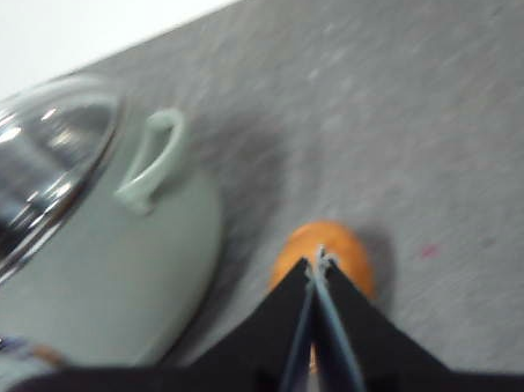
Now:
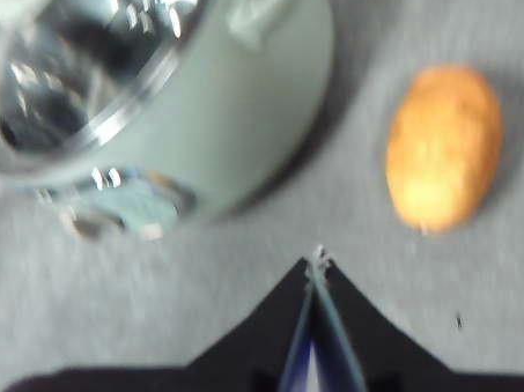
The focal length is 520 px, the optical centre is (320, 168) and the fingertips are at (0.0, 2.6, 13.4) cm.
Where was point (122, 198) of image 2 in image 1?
out of view
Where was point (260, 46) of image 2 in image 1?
[146, 207]
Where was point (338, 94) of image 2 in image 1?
[227, 273]
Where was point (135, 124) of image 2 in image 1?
[5, 286]
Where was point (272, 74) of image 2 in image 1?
[160, 239]
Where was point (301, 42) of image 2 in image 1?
[189, 214]
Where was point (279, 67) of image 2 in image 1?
[167, 234]
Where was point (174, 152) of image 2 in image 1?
[46, 318]
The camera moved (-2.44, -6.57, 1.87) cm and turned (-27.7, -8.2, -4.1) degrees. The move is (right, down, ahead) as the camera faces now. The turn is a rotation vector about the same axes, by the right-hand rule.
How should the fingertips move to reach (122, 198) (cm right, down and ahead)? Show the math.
Same point in image 1: out of view, so can't triangulate
Depth by eye ~ 30.0 cm
Right of the camera = (x - centre x) * depth / focal length = (122 - 320) * 30.0 / 520 = -11.4 cm
Down from the camera = (y - centre y) * depth / focal length = (198 - 168) * 30.0 / 520 = 1.7 cm
Offset = (right, down, depth) - fingertips = (-11.4, 1.7, 30.0) - (0.0, 2.6, 13.4) = (-11.4, -0.9, 16.6) cm
Between the fingers? no
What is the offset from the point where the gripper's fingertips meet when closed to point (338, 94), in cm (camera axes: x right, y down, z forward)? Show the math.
Same point in image 1: (227, 273)
Lens distortion: small
Without the rotation = (227, 273) rotated by (27.7, 8.2, 4.1) degrees = (304, 12)
Disparity in y = 12 - 94 = -82 px
Pixels from centre = 12 - 168 = -156 px
Depth = (focal length * move down - pixels from centre * move ahead) / disparity = (520 * (-6.57) - (-156) * 1.87) / (-82) = (-3416.4 - (-291.72)) / (-82) = -3124.68 / (-82) = 38.1 cm
Right of the camera = (x - centre x) * depth / focal length = (338 - 320) * 38.1 / 520 = 1.3 cm
Down from the camera = (y - centre y) * depth / focal length = (94 - 168) * 38.1 / 520 = -5.4 cm
Offset = (right, down, depth) - fingertips = (1.3, -5.4, 38.1) - (0.0, 2.6, 13.4) = (1.3, -8.0, 24.7) cm
Between the fingers? no
